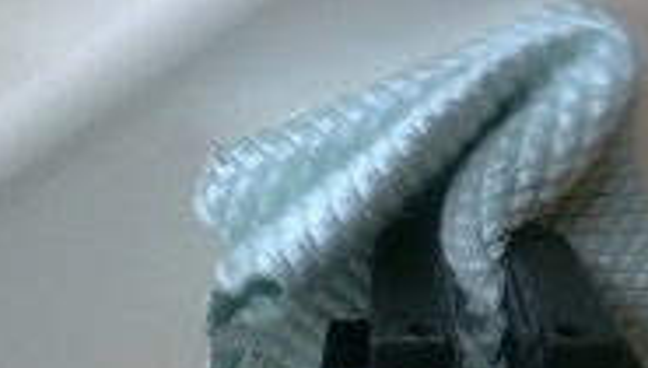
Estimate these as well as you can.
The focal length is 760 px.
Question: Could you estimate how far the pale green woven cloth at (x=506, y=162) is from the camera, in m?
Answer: 0.093 meters.

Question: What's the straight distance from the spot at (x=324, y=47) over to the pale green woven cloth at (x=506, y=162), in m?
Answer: 0.026 meters.

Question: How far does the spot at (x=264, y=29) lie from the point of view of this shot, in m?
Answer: 0.090 meters.

